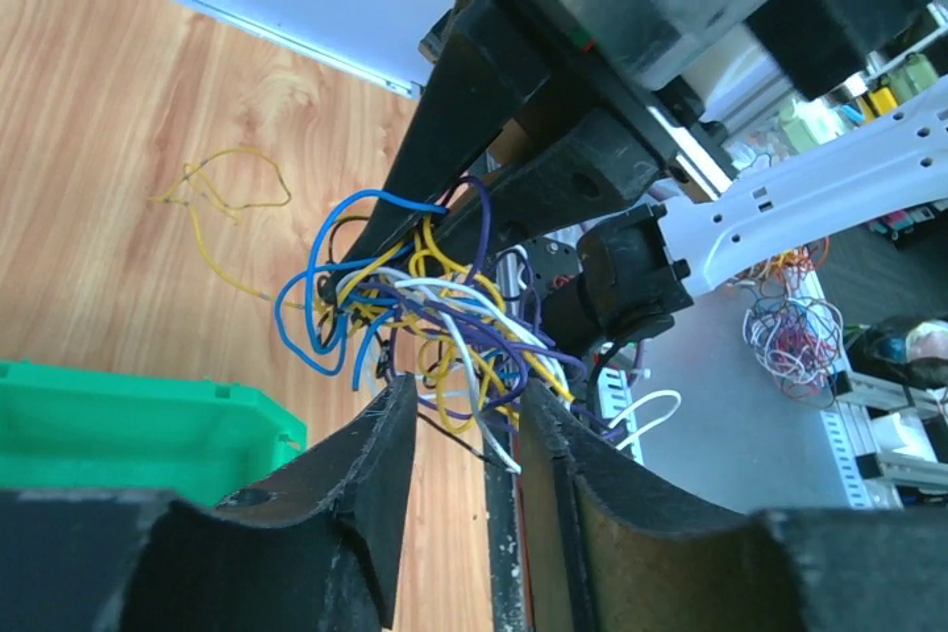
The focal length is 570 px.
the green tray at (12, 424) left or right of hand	left
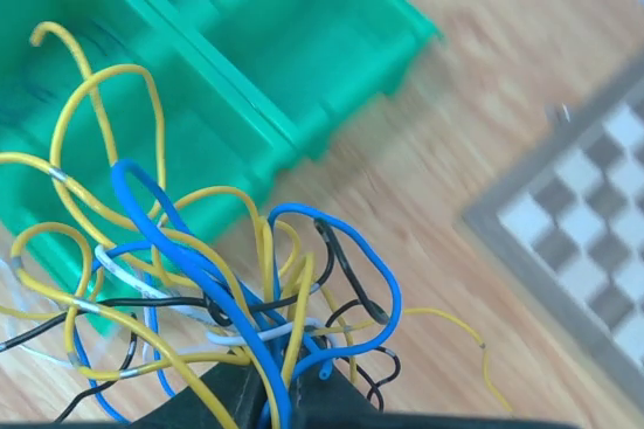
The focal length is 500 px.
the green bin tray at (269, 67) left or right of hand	left
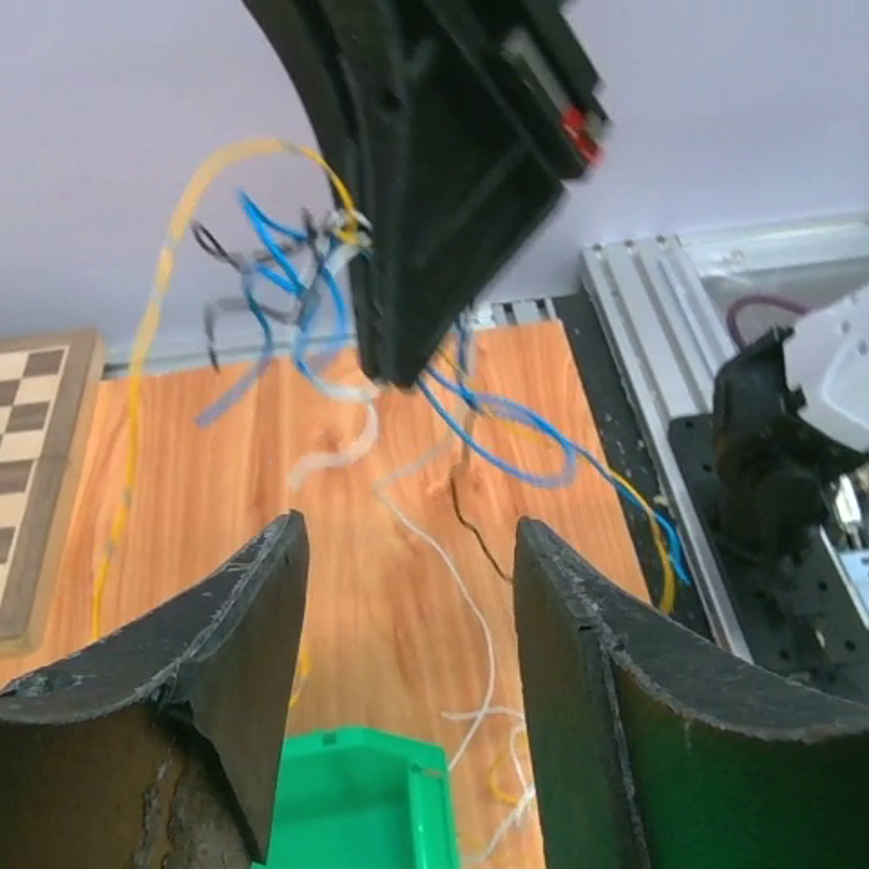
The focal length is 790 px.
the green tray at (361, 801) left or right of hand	left
